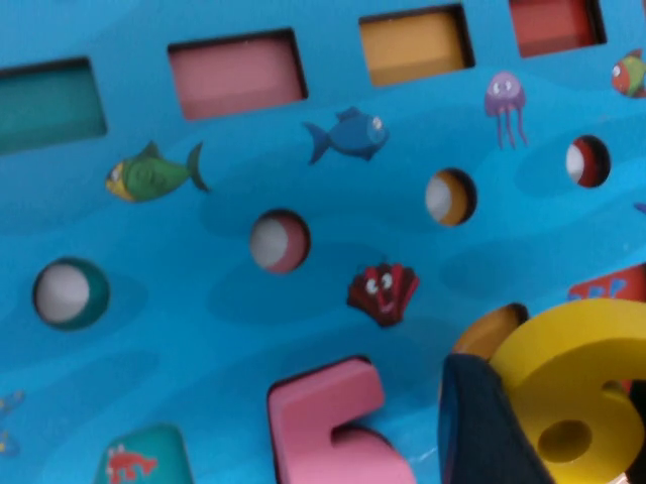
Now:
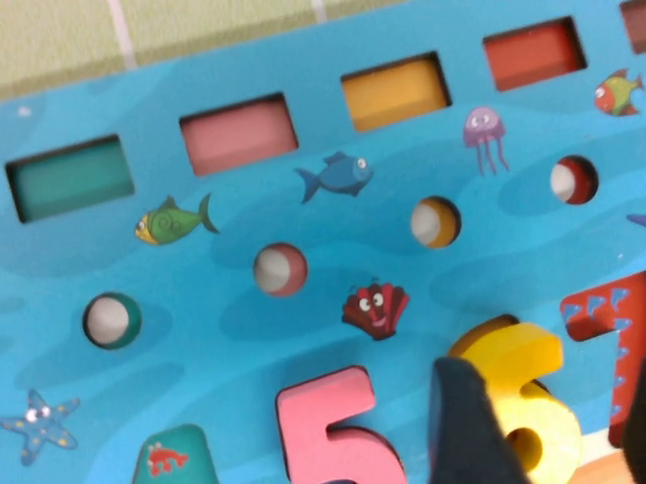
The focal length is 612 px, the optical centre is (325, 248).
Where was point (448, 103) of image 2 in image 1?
[470, 64]
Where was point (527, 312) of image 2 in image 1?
[535, 301]
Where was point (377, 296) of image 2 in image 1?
[385, 278]
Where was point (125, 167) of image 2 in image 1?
[93, 101]
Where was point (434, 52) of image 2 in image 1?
[459, 5]
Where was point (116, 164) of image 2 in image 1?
[84, 96]
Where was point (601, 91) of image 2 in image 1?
[617, 69]
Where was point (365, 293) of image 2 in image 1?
[373, 274]
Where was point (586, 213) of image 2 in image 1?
[597, 198]
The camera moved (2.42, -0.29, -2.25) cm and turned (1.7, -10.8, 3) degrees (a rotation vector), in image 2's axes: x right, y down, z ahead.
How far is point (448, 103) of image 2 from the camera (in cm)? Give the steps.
Same point in image 1: (470, 64)
Lens distortion: small
Corrected for the turn = (470, 64) rotated by (-1.7, 10.8, -3) degrees = (587, 62)
Parallax in x = 587 − 448 = 139 px
Pixels from centre = 587 − 325 = 262 px
Depth = (focal length × move right − pixels from centre × move ahead) ÷ parallax = (612 × 2.42 − 262 × (-2.25)) ÷ 139 = (1481.04 − (-589.5)) ÷ 139 = 2070.54 ÷ 139 = 14.9 cm
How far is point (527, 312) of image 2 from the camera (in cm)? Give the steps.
Same point in image 1: (535, 301)
Lens distortion: small
Corrected for the turn = (535, 301) rotated by (-1.7, 10.8, -3) degrees = (679, 310)
Parallax in x = 679 − 527 = 152 px
Pixels from centre = 679 − 325 = 354 px
Depth = (focal length × move right − pixels from centre × move ahead) ÷ parallax = (612 × 2.42 − 354 × (-2.25)) ÷ 152 = (1481.04 − (-796.5)) ÷ 152 = 2277.54 ÷ 152 = 15.0 cm
